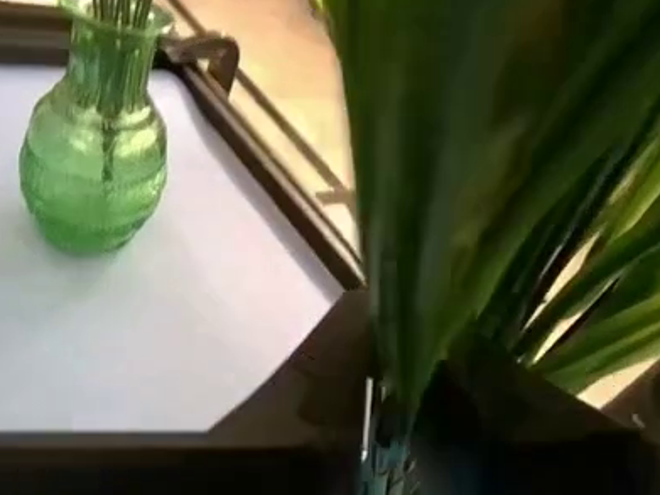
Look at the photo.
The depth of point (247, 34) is 103.8 inches.
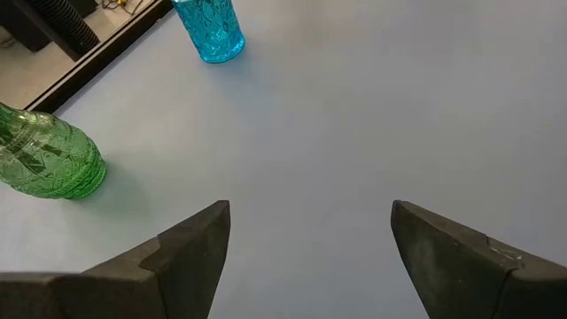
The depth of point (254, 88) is 13.0 inches.
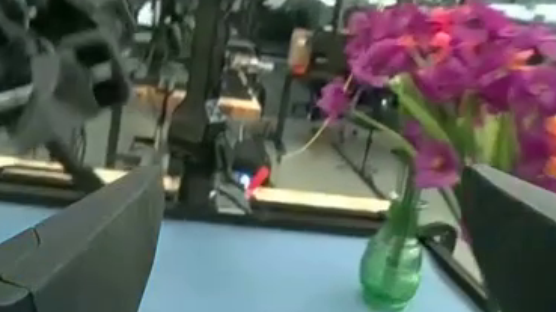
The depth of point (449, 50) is 12.2 inches.
